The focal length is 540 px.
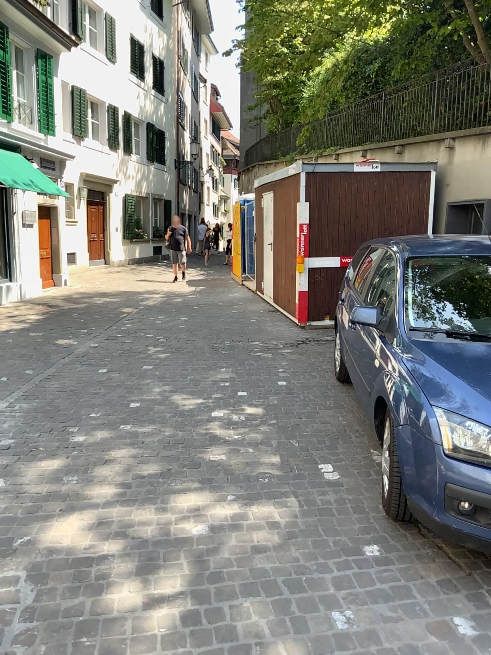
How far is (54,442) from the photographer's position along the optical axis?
399 cm

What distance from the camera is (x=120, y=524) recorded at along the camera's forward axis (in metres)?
2.85

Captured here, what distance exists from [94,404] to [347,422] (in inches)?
87.6

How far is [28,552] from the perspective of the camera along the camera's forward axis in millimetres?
2621

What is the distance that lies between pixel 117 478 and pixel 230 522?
2.92 ft

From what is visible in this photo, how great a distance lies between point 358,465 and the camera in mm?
3557

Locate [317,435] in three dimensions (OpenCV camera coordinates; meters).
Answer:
(0.53, 0.82, 4.09)

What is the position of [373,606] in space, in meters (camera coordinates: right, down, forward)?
(0.52, 1.16, 2.25)

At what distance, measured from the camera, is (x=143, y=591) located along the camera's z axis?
2332 millimetres

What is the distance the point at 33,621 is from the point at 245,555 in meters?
0.94

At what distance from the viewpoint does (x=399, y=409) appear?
255cm

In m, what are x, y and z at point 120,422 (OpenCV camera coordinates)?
(-1.02, 0.78, 4.41)

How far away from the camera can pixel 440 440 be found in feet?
7.76

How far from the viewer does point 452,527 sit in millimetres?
2350

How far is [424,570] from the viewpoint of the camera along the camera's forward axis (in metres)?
2.47

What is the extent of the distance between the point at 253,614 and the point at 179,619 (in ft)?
0.98

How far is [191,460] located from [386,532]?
1.40 meters
